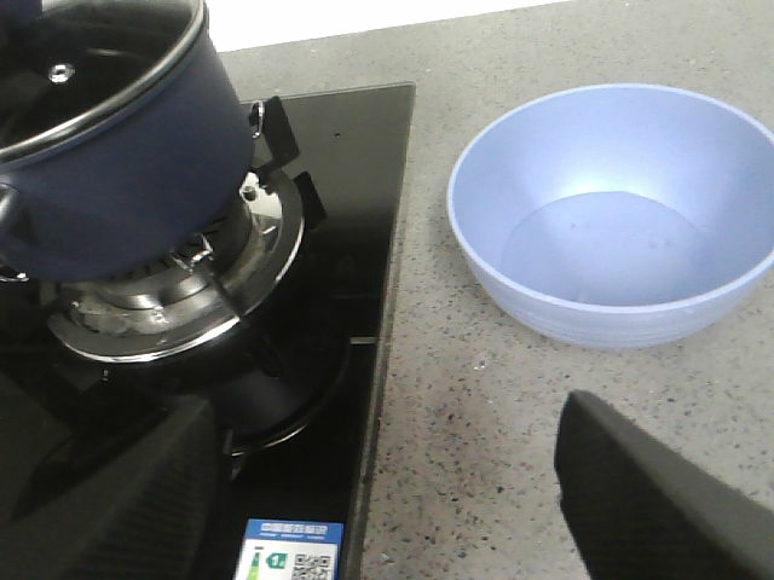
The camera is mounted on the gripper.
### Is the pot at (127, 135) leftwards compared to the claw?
yes

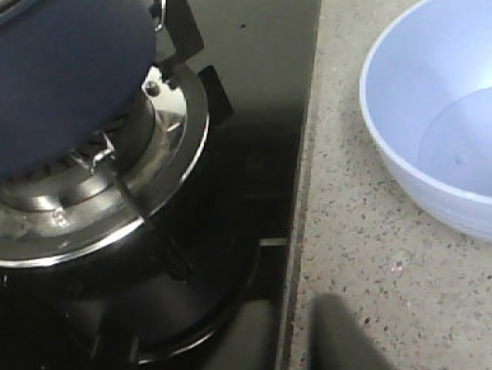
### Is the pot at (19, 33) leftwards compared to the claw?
yes

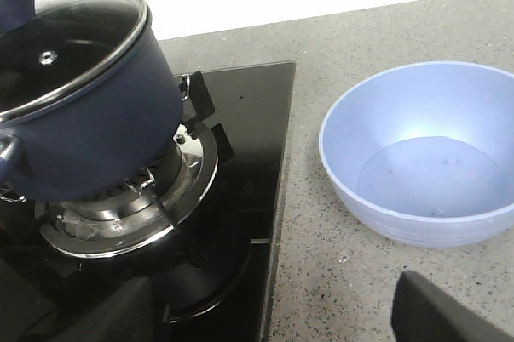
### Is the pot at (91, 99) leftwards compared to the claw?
yes

